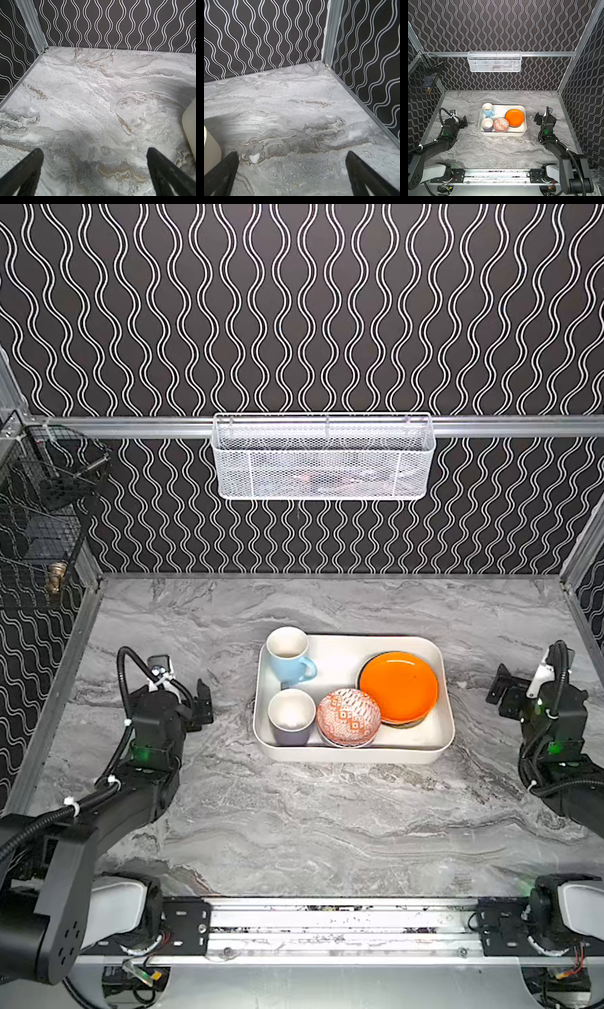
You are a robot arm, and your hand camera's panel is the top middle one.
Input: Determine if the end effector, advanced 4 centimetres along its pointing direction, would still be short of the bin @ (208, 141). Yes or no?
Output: Yes
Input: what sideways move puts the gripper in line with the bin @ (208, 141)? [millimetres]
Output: Left: 143 millimetres
